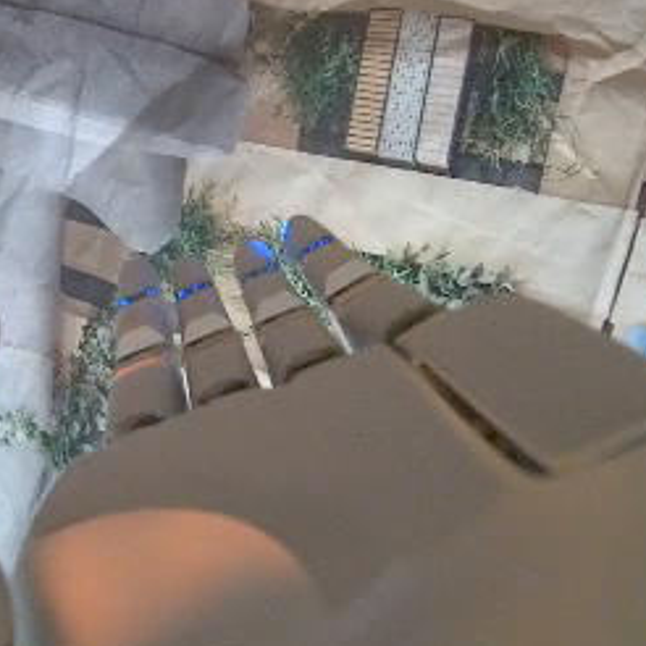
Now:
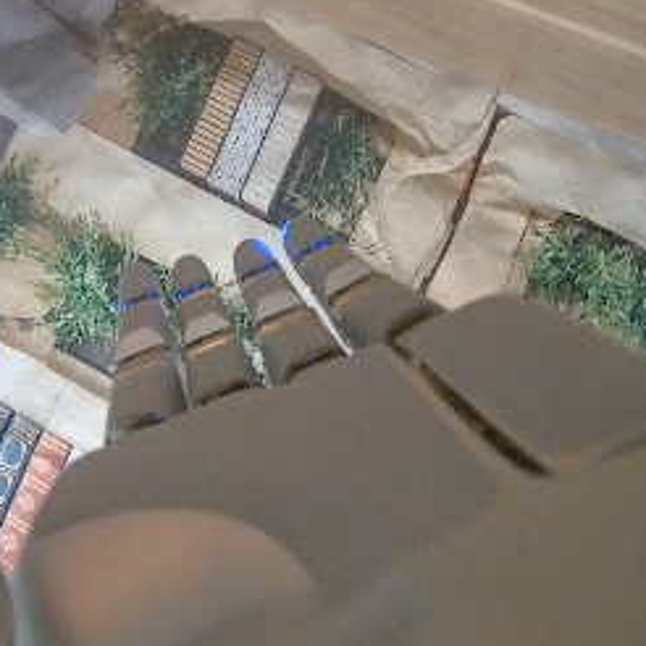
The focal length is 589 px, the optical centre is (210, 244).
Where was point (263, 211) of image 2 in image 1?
[442, 166]
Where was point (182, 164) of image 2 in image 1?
[348, 146]
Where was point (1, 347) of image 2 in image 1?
hidden
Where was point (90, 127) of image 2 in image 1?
[254, 140]
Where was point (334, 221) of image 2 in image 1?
[523, 155]
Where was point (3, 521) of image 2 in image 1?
hidden
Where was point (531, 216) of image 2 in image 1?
out of view
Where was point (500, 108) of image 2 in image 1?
out of view
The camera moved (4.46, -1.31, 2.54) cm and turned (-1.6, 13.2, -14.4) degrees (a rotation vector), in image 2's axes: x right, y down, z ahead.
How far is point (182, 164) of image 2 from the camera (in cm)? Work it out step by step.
In image 1: (348, 146)
Lens distortion: small, but non-square pixels can throw off triangulation
Estimated depth ≈ 51.4 cm
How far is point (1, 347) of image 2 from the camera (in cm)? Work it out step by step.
In image 1: hidden, so can't triangulate
Estimated depth ≈ 54.5 cm
